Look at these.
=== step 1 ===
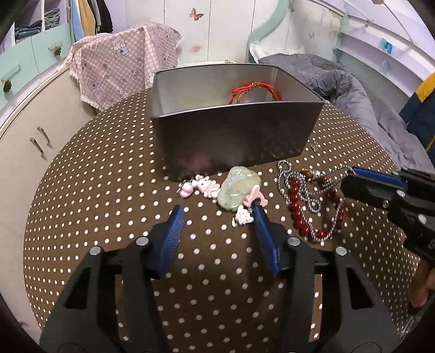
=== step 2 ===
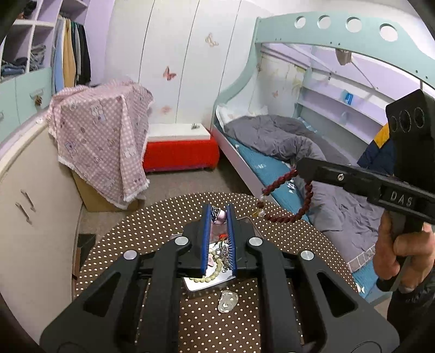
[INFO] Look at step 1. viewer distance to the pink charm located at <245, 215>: 12.0cm
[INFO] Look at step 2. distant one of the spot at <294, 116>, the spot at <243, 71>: The spot at <294, 116>
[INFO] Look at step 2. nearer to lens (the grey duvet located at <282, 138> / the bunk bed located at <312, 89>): The grey duvet
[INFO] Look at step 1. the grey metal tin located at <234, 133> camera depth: 11.8cm
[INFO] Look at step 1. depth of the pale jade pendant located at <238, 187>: 13.3cm
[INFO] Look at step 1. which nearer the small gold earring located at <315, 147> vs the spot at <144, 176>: The spot at <144, 176>
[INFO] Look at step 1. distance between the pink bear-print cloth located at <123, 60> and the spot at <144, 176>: 84.9cm
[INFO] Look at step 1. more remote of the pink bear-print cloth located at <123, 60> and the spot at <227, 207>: The pink bear-print cloth located at <123, 60>
